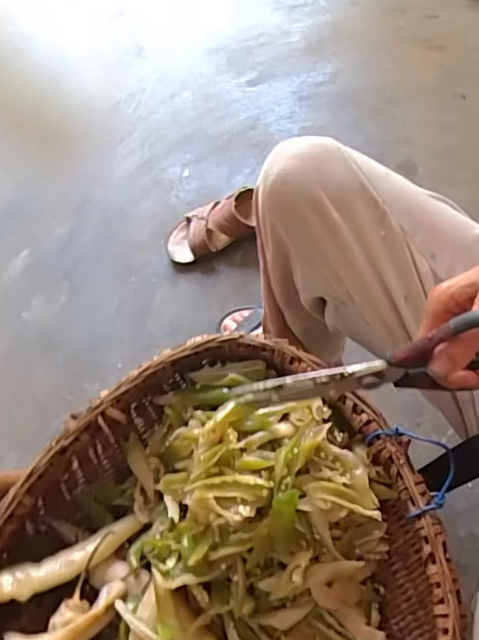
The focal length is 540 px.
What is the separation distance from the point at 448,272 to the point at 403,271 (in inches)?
1.62

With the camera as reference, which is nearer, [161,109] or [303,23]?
[161,109]

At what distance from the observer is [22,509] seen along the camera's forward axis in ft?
1.478

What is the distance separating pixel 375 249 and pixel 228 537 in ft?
0.855

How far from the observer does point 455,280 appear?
0.340m

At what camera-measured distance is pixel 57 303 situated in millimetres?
1003

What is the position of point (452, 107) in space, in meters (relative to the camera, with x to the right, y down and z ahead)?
(0.485, -0.484, 1.156)

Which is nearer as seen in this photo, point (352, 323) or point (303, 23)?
point (352, 323)

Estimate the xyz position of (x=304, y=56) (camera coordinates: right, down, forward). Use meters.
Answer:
(0.162, -0.639, 1.289)

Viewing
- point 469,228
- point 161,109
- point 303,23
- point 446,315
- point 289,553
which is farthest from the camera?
point 303,23

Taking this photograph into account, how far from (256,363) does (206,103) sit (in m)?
0.897

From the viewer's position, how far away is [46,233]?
108.8 centimetres

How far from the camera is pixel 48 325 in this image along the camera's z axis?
991 millimetres

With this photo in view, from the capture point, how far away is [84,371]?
0.945 m

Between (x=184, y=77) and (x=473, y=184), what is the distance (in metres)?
0.670

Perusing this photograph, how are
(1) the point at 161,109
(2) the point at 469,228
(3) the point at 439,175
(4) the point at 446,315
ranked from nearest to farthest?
(4) the point at 446,315 → (2) the point at 469,228 → (3) the point at 439,175 → (1) the point at 161,109

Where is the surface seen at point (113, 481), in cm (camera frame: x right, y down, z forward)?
(-11.2, 14.8, 52.4)

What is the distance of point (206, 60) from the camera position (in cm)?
124.1

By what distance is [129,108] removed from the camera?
1.201m

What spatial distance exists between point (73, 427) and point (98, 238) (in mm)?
708

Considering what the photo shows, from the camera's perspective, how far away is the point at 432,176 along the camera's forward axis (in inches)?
42.20

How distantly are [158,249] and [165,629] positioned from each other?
78.4cm
